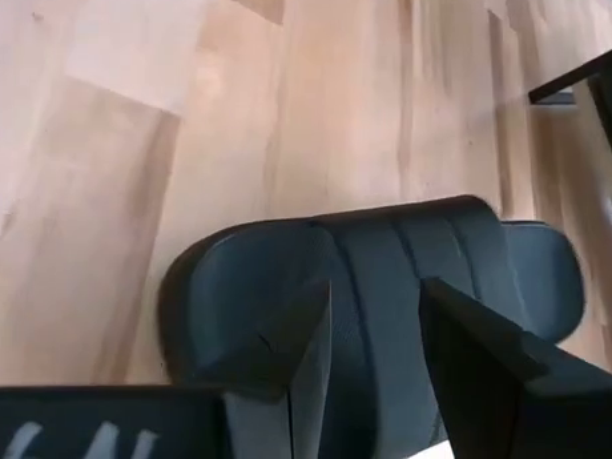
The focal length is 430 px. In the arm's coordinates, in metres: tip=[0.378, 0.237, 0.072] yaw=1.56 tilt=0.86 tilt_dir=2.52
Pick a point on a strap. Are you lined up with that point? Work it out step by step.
Strap: pixel (371, 293)
Spot straight below the gripper: (253, 318)
Error right in the image ≈ 0.022 m
Error up in the image ≈ 0.005 m
Image right, in the arm's axes = (cos(yaw), sin(yaw)) = (cos(1.56), sin(1.56)) = (0.011, 1.000)
Image up, in the arm's axes = (-sin(yaw), cos(yaw)) = (-1.000, 0.011)
Move = error right × image right + error up × image up = 0.022 × (0.011, 1.000) + 0.005 × (-1.000, 0.011) = (-0.005, 0.022) m
Target = tip + move = (0.378, 0.237) + (-0.005, 0.022) = (0.373, 0.259) m
Length of the move = √((-0.005)² + 0.022²) = 0.023 m
Lined up (within 0.02 m)? 0.023 ≥ 0.02, so no
